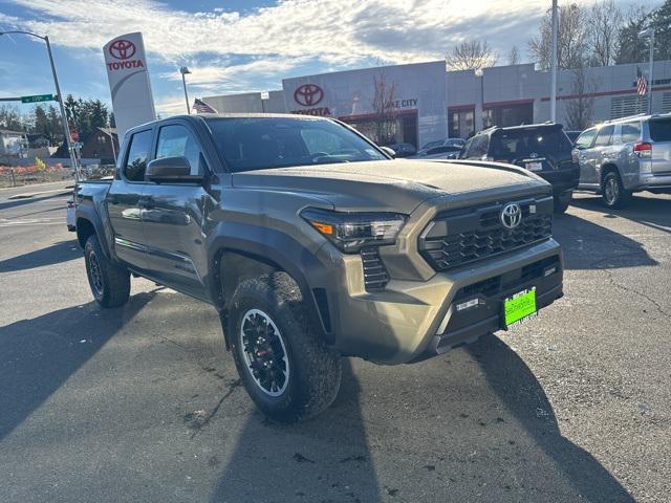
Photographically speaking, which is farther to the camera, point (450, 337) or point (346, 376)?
point (346, 376)

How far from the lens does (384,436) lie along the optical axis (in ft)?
9.77

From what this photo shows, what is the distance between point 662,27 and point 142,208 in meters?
73.0

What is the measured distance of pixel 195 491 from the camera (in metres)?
2.61

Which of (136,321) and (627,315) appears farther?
(136,321)

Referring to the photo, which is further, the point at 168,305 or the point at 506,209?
the point at 168,305

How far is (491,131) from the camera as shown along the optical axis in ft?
31.6

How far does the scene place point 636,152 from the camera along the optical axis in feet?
30.7

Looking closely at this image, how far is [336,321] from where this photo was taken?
270cm

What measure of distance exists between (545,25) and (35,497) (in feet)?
186

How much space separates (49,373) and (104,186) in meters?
2.23

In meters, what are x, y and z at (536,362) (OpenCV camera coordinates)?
(1.49, 0.82, 3.79)

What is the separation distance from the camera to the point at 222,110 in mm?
37094

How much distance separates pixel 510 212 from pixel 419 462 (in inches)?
59.7

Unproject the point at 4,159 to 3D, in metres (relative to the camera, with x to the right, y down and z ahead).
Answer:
(-47.55, -13.19, 73.31)

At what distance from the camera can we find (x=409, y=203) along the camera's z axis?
265 centimetres

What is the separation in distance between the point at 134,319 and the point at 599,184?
9526 millimetres

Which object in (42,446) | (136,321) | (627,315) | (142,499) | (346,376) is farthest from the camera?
(136,321)

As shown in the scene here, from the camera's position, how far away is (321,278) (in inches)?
106

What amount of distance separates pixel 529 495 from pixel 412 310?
101 centimetres

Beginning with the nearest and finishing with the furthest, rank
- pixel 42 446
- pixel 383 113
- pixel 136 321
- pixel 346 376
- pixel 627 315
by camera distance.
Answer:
pixel 42 446 < pixel 346 376 < pixel 627 315 < pixel 136 321 < pixel 383 113

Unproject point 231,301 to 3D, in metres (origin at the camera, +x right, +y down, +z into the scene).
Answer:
(-0.69, 0.33, 3.38)

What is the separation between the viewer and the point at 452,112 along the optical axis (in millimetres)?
37781
